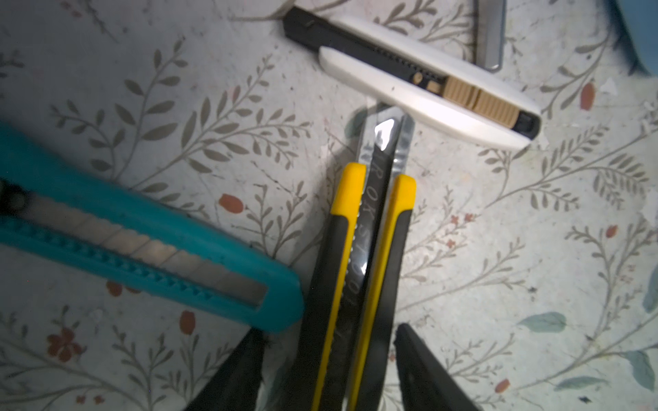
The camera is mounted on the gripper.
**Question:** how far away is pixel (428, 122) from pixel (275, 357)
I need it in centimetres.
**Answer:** About 11.1 centimetres.

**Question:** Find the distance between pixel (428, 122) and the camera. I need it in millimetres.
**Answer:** About 90 millimetres.

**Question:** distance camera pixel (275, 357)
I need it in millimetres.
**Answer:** About 100 millimetres.

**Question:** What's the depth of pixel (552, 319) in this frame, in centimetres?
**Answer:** About 11.2 centimetres.

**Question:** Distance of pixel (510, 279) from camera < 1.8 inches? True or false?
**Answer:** False.

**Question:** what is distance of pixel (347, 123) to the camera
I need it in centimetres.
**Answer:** About 9.2 centimetres.

